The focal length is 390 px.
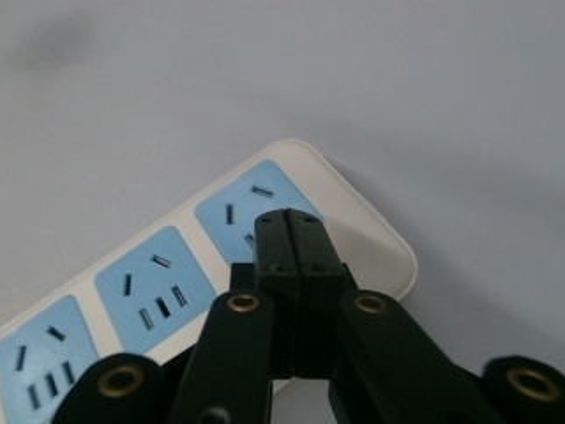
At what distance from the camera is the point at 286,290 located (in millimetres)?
71

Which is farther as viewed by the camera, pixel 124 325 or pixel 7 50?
pixel 7 50

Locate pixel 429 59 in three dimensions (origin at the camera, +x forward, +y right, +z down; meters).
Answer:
(0.184, 0.067, -0.071)

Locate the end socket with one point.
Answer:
[255, 207]

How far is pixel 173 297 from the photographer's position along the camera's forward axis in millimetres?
120

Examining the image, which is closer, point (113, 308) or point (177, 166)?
point (113, 308)

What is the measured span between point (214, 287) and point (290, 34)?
147 millimetres

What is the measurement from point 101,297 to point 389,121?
137mm

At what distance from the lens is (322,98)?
0.603 ft

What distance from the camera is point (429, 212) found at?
6.07 inches

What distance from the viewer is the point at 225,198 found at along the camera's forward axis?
134 millimetres

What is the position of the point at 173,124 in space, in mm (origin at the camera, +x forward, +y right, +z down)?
(190, -55, -44)

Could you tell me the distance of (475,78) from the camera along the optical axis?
0.577ft

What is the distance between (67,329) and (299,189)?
90mm

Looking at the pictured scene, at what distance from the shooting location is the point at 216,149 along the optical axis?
0.180 meters

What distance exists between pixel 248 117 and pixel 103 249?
9.1 cm

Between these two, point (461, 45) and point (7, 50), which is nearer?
point (461, 45)

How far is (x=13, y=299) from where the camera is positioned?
0.524 feet
